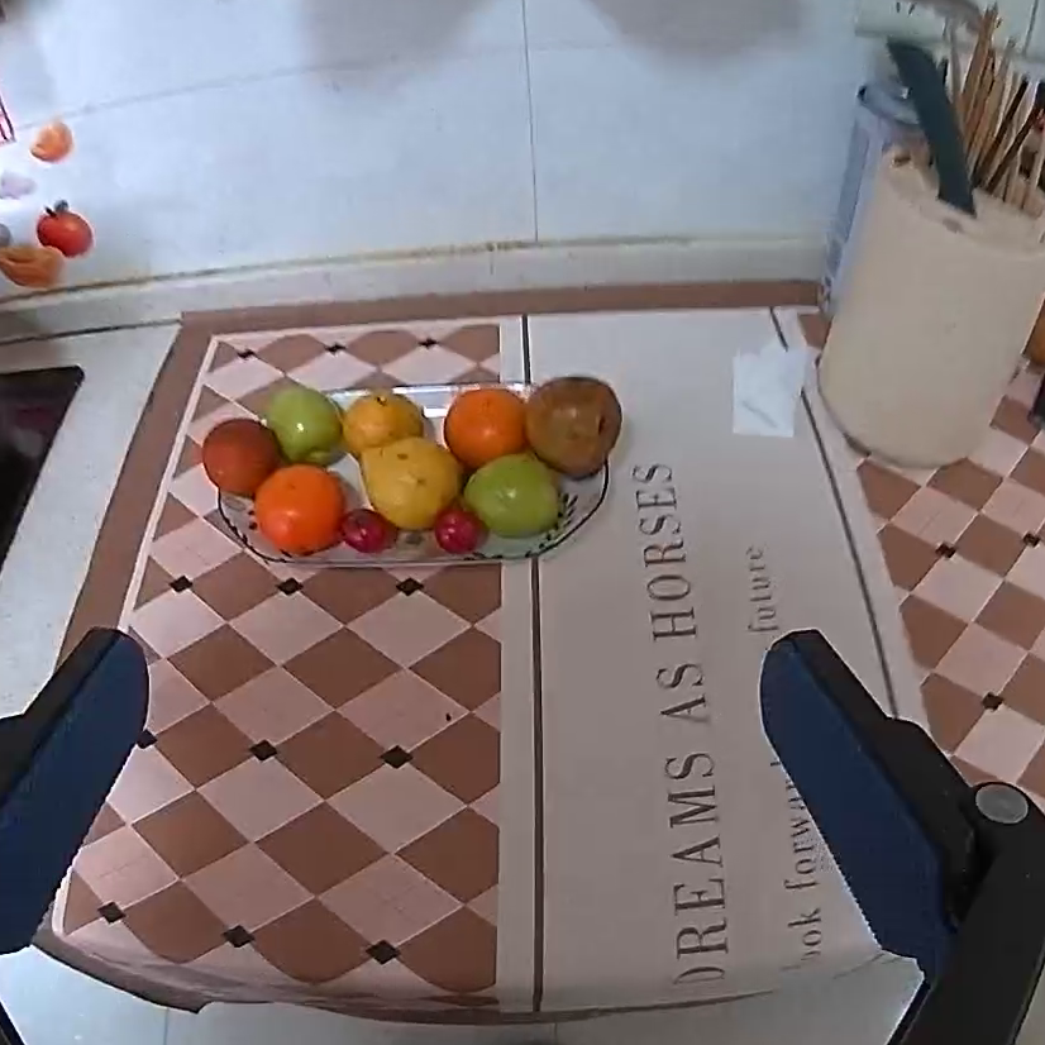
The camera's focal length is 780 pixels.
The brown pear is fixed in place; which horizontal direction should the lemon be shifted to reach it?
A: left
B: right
B
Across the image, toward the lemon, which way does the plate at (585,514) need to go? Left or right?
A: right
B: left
B
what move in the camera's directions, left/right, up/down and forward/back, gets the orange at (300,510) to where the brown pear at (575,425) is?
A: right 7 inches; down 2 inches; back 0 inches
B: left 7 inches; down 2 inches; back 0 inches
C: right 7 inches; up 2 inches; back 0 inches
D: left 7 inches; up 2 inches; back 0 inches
C
